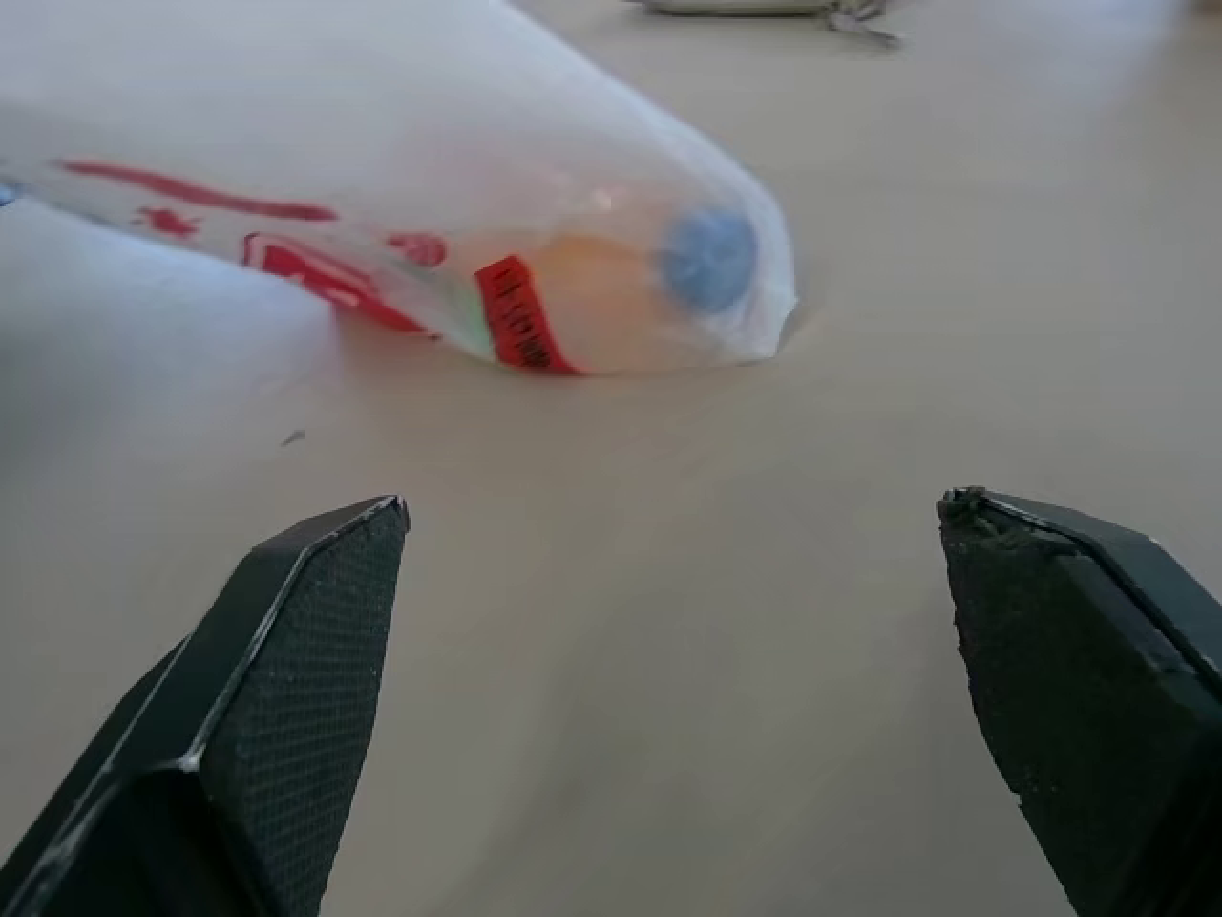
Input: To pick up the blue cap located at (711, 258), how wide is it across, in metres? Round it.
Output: 0.03 m.
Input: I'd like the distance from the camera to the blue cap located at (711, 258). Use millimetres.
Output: 207 mm.
